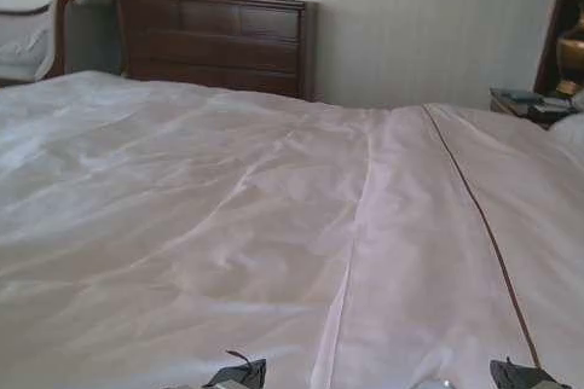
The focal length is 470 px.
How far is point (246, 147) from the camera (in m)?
1.070
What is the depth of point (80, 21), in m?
2.707
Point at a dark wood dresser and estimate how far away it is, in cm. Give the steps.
Pixel: (184, 34)
Opposite edges: (122, 30), (312, 49)
Size in the image = sqrt((312 - 122)^2 + (49 - 30)^2) = 191 px
Actual size ≈ 116.5 cm
Depth = focal length * actual size / size in the image = 470 * 116.5 / 191 = 286.7 cm
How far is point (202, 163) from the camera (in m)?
0.937
